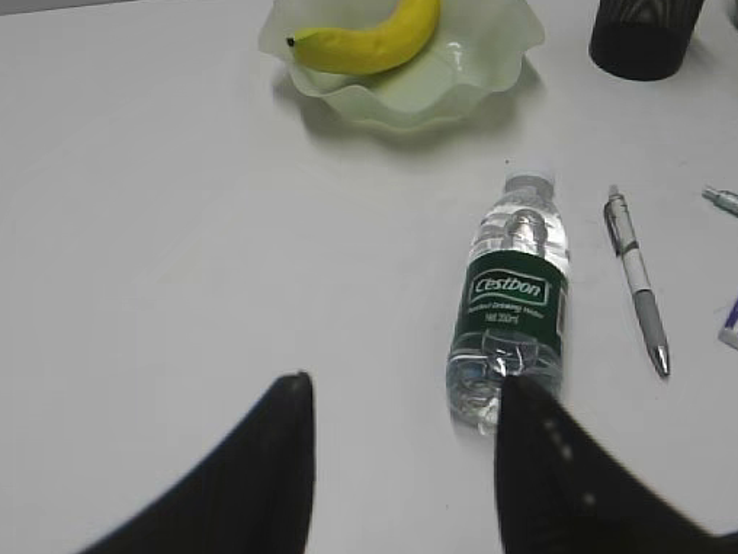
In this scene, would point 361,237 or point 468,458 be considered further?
point 361,237

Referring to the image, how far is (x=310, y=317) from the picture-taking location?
1.427 feet

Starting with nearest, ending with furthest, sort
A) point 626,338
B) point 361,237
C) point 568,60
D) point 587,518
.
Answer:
point 587,518
point 626,338
point 361,237
point 568,60

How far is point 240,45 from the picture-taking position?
0.617 meters

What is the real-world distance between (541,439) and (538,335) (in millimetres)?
272

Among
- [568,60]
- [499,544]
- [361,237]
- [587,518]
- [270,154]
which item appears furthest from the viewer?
[568,60]

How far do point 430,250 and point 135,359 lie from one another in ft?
0.628

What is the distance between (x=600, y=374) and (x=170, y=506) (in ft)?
1.185

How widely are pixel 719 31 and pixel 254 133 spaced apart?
0.420 metres

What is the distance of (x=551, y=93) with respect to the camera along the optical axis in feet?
1.861

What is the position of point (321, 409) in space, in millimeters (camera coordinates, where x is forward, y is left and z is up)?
(396, 26, -72)

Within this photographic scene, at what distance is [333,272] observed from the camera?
1.499 ft

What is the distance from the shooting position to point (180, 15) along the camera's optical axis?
65.1 cm

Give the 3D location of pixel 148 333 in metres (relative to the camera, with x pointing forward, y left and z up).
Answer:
(0.431, 0.130, -0.033)

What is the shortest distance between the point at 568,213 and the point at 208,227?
0.245 m

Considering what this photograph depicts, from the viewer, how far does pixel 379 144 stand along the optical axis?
0.533 meters

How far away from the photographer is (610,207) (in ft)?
1.574

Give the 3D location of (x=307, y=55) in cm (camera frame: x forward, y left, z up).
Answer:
(50.5, 4.4, 15.8)

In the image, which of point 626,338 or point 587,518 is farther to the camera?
point 626,338

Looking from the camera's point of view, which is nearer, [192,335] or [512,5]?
[192,335]

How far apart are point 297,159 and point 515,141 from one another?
0.164m

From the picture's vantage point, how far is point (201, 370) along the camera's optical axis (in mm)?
414

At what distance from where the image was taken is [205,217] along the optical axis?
0.489 m
